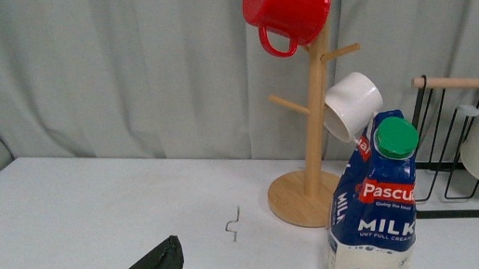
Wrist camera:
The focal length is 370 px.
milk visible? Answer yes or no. Yes.
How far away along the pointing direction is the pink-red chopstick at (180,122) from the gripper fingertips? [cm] This photo doesn't show any pink-red chopstick.
